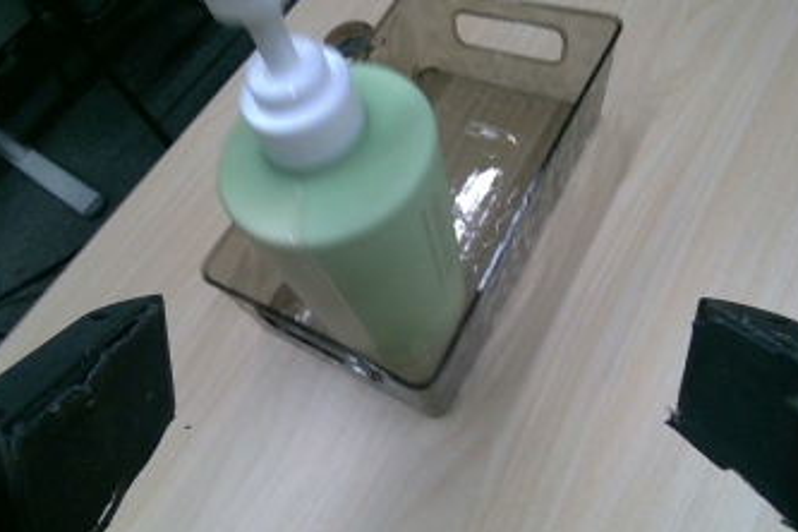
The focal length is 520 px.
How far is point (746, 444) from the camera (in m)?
0.08
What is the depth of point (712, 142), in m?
0.35
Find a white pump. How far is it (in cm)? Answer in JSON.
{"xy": [303, 111], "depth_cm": 15.8}
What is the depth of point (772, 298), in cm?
30.3
